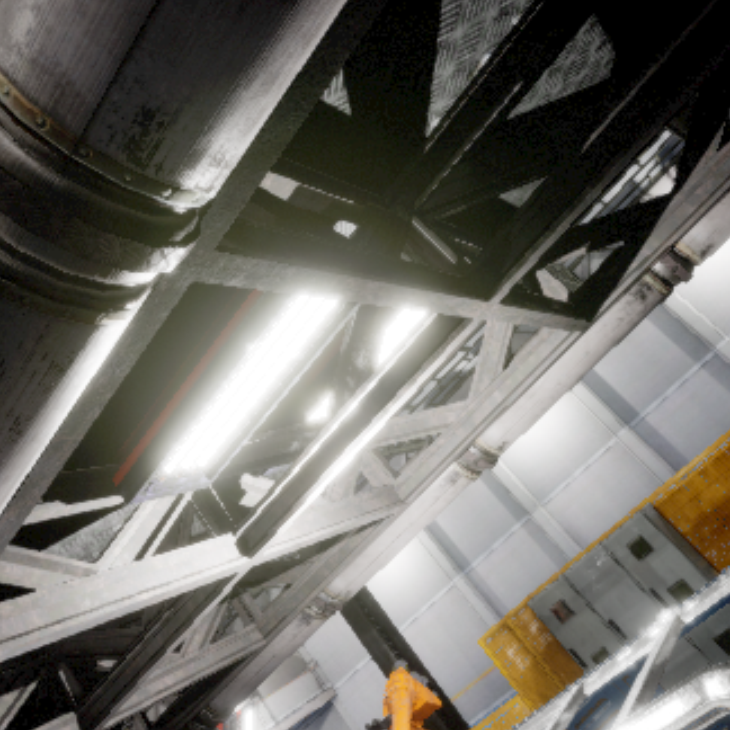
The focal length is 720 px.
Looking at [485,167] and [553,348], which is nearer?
[485,167]

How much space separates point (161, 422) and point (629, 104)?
2529mm

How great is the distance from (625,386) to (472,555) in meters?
8.16

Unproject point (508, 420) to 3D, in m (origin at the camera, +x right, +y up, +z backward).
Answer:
(1.08, -0.42, -5.63)

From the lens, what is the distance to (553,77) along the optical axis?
3.92 m

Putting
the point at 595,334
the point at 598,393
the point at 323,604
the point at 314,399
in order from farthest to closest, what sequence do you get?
the point at 598,393
the point at 323,604
the point at 595,334
the point at 314,399

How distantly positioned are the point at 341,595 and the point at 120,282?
18.3ft

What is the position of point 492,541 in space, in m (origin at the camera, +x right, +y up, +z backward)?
(4.46, -6.32, -26.36)

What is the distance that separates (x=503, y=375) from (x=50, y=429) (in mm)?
4229

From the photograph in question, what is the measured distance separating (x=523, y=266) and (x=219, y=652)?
451 cm

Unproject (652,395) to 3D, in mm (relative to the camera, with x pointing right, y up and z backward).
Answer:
(9058, -942, -23715)

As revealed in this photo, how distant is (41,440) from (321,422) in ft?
7.71

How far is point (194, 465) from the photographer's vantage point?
3.84 meters

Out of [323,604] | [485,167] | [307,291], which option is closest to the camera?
[307,291]

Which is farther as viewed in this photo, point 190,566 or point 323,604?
point 323,604

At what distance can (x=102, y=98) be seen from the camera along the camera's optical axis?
1.10 metres

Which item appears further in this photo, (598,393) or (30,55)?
(598,393)

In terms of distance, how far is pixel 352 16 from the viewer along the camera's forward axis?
4.82 ft

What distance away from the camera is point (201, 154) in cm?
123

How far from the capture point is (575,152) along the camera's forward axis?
3.20 meters

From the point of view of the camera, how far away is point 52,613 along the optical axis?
3071 mm

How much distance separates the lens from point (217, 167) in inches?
51.3

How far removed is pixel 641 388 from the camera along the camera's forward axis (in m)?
23.9
